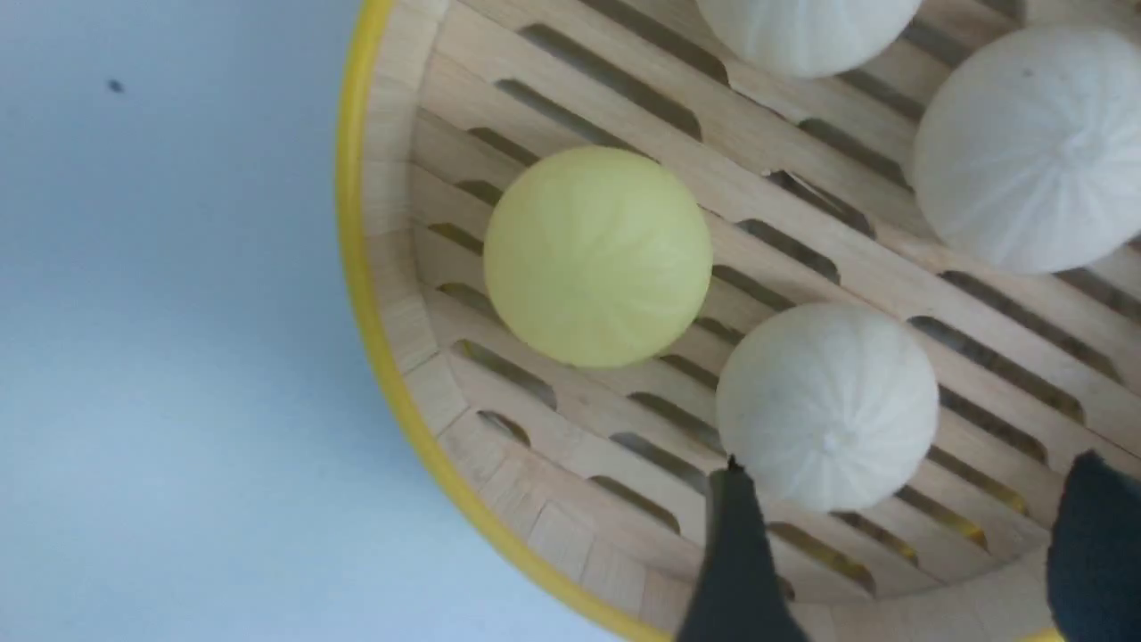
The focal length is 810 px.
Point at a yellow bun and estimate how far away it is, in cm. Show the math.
Pixel: (596, 256)
Edge pixels: (488, 226), (708, 289)
Apparent span = √((708 − 488)² + (289 − 226)²) = 229 px
True span ≈ 5.5 cm
Distance = focal length × true span ÷ apparent span = 810 × 5.5 ÷ 229 = 19.5 cm
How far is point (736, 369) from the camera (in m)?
0.20
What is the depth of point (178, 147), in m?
0.27
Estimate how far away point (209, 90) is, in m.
0.26
